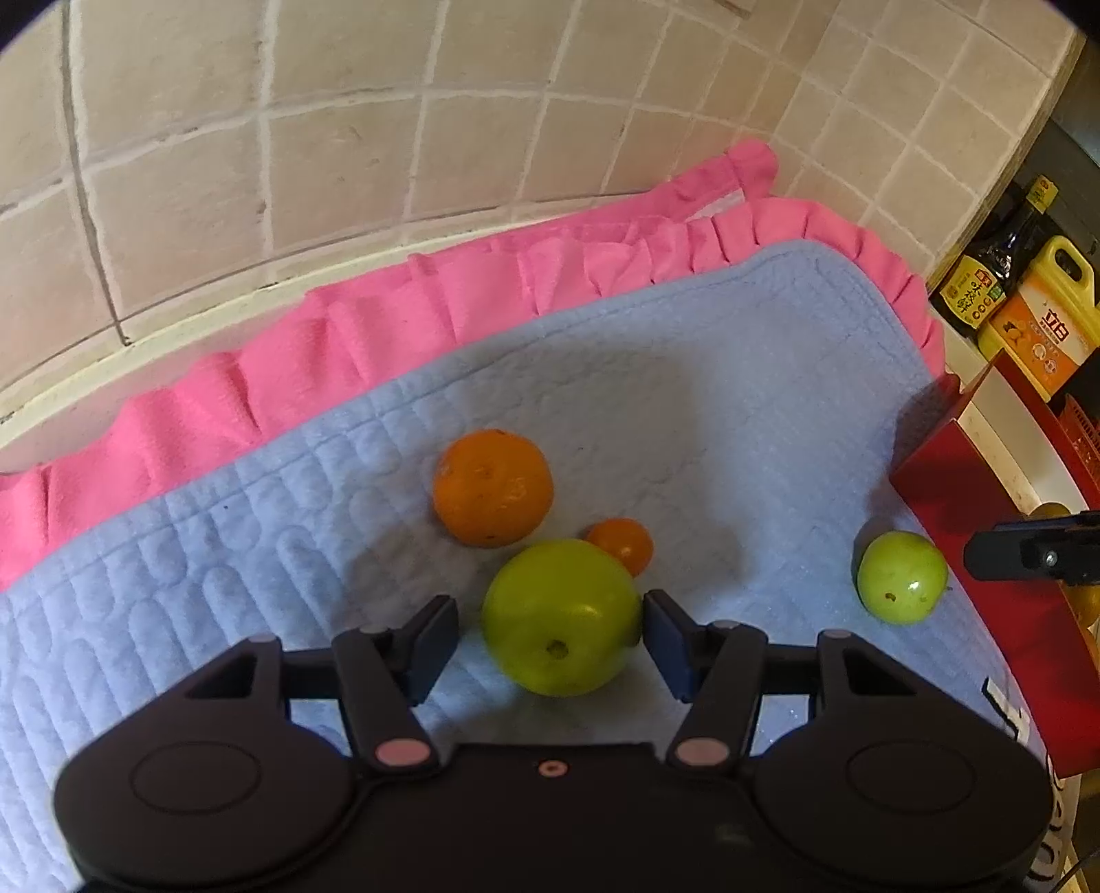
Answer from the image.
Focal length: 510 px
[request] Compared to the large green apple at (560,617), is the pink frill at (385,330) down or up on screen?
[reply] up
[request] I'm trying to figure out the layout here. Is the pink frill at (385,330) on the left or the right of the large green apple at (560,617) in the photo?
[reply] left
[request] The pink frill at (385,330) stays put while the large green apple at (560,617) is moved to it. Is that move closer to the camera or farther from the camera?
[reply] farther
